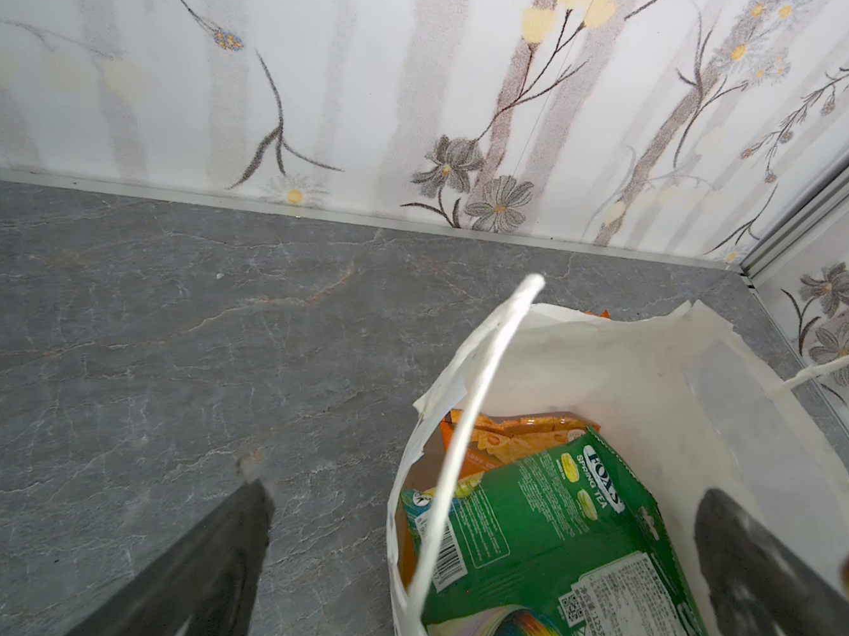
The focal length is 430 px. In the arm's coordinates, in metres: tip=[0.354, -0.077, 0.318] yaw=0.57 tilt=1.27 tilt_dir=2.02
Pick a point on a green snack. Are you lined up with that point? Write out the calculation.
Green snack: at (559, 570)
Spot straight below the gripper: below the image
Error right in the image ≈ 0.101 m
Error up in the image ≈ 0.021 m
Image right, in the arm's axes = (cos(yaw), sin(yaw)) = (cos(0.57), sin(0.57)) = (0.842, 0.540)
Image up, in the arm's axes = (-sin(yaw), cos(yaw)) = (-0.540, 0.842)
Move = error right × image right + error up × image up = 0.101 × (0.842, 0.540) + 0.021 × (-0.540, 0.842) = (0.074, 0.072) m
Target = tip + move = (0.354, -0.077) + (0.074, 0.072) = (0.428, -0.005) m
Distance to move = √(0.074² + 0.072²) = 0.103 m
Lined up (within 0.02 m)? 0.103 ≥ 0.02, so no
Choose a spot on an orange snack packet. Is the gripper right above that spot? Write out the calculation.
Orange snack packet: at (504, 439)
Spot straight below the gripper: below the image
Error right in the image ≈ 0.091 m
Error up in the image ≈ 0.103 m
Image right, in the arm's axes = (cos(yaw), sin(yaw)) = (cos(0.57), sin(0.57)) = (0.842, 0.540)
Image up, in the arm's axes = (-sin(yaw), cos(yaw)) = (-0.540, 0.842)
Move = error right × image right + error up × image up = 0.091 × (0.842, 0.540) + 0.103 × (-0.540, 0.842) = (0.021, 0.136) m
Target = tip + move = (0.354, -0.077) + (0.021, 0.136) = (0.375, 0.059) m
Distance to move = √(0.021² + 0.136²) = 0.138 m
Lined up (within 0.02 m)? 0.138 ≥ 0.02, so no
